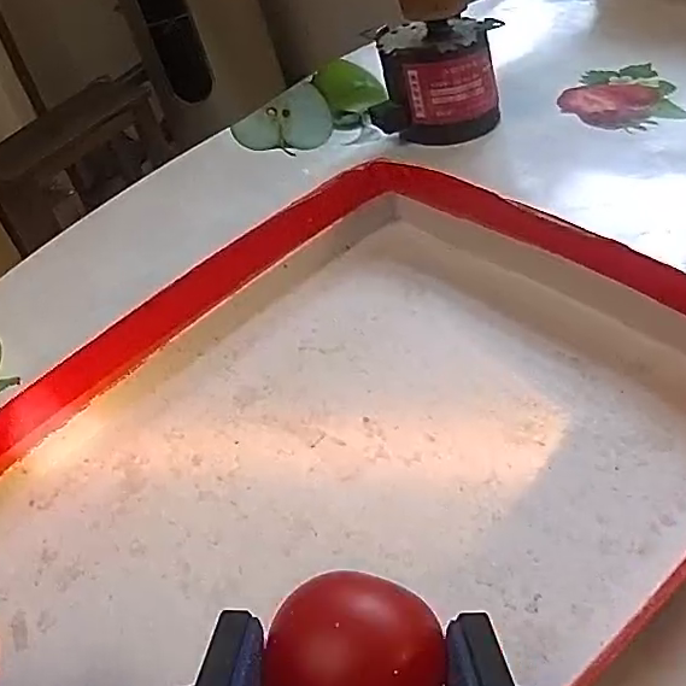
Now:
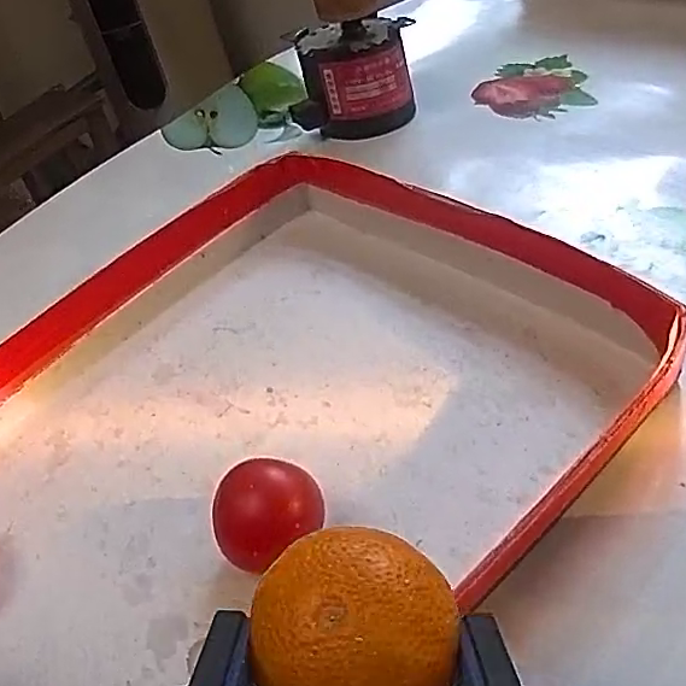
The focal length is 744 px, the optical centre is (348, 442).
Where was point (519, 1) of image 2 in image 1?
[594, 4]
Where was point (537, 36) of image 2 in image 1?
[617, 42]
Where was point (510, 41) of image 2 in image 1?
[590, 47]
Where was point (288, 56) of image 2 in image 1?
[366, 54]
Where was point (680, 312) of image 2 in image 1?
out of view
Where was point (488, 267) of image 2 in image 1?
[597, 293]
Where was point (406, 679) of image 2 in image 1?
moved
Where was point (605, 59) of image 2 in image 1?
out of view
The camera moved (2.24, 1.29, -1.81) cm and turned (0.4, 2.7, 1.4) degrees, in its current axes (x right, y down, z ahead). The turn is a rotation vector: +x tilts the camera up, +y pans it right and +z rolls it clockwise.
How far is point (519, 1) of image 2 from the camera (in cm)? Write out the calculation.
Same point in image 1: (594, 4)
Lens distortion: too large to triangulate
Depth by eye ≈ 48.1 cm
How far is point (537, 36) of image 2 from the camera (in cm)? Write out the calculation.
Same point in image 1: (617, 42)
Lens distortion: too large to triangulate
Depth by eye ≈ 44.2 cm
